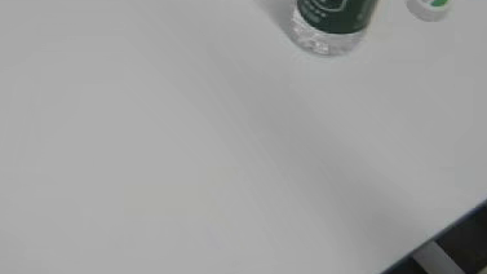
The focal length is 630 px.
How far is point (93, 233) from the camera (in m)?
0.38
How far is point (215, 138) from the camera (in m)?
0.43
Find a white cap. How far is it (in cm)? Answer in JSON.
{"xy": [429, 3], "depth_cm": 50.9}
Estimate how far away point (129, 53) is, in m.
0.46
